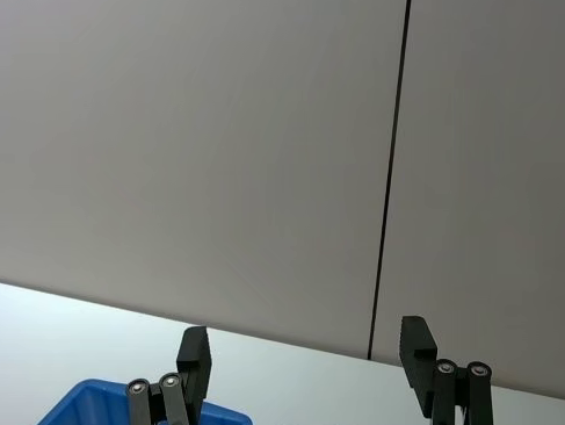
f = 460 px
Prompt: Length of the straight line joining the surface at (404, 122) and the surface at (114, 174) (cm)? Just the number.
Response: 36.8

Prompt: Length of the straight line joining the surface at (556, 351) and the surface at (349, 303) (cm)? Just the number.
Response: 23.9

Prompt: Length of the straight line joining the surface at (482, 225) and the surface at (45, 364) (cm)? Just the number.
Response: 53.9

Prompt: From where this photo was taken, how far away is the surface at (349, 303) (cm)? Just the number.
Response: 56.4

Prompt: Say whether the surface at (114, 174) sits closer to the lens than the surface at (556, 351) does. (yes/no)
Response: No

